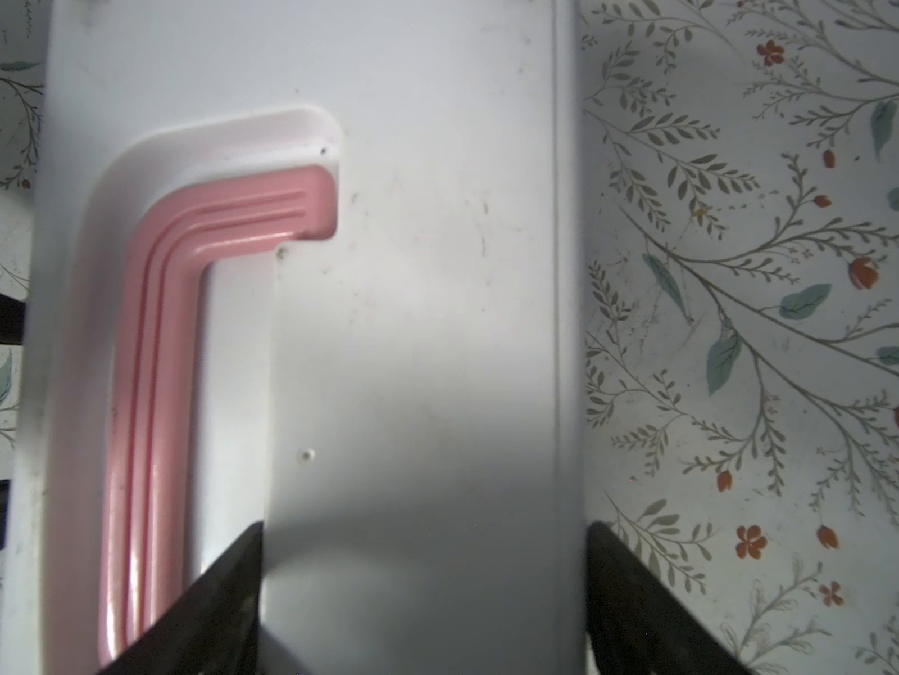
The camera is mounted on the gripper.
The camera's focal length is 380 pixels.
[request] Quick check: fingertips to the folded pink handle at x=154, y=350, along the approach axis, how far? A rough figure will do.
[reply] About 0.02 m.
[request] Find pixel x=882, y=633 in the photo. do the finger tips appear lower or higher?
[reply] Higher.
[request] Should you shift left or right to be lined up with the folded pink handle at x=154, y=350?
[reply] Left.
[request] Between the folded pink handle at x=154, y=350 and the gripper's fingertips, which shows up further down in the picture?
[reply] The gripper's fingertips.
